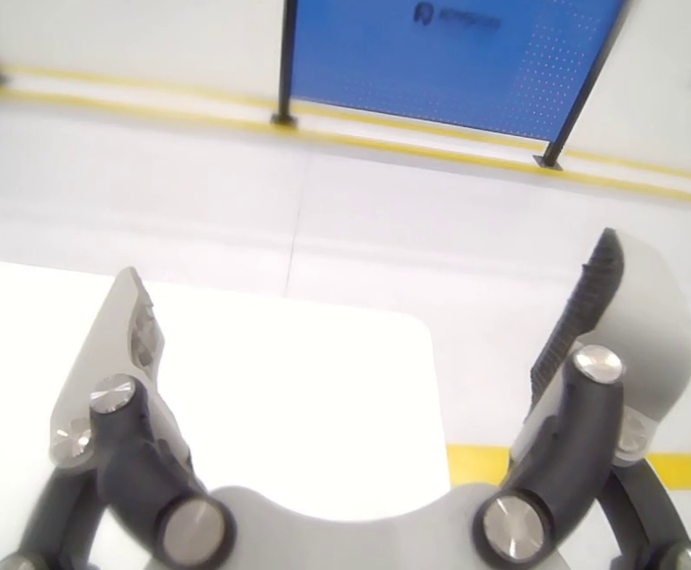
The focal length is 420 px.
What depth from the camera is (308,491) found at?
0.360 metres

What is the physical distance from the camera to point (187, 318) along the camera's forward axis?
18.17 inches

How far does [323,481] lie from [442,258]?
124.1 centimetres

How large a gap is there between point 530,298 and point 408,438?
119.5 centimetres

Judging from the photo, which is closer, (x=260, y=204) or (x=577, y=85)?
(x=260, y=204)

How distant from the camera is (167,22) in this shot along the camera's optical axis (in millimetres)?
1799

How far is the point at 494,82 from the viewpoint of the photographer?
1917 millimetres

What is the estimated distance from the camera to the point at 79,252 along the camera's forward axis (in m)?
1.334

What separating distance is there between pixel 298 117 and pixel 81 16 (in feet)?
3.460

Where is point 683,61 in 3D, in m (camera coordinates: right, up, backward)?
(1.626, 1.065, -1.783)

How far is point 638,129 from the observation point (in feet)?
6.707

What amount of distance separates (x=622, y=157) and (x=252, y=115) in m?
2.000

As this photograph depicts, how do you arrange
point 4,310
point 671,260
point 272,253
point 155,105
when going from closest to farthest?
point 4,310 < point 272,253 < point 671,260 < point 155,105

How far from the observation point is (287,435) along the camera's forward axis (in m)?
0.390

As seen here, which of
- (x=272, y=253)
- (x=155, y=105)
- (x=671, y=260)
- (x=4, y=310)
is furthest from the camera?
(x=155, y=105)

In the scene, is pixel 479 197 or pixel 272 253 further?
pixel 479 197

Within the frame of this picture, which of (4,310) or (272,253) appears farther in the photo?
(272,253)

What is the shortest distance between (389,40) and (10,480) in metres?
1.989

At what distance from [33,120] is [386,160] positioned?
5.037 ft

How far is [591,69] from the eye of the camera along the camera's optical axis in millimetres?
1838

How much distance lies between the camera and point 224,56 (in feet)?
6.240

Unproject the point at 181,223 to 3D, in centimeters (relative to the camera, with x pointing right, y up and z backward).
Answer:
(-56.7, 21.5, -147.1)

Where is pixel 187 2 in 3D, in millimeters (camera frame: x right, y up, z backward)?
(-698, 1230, -1737)
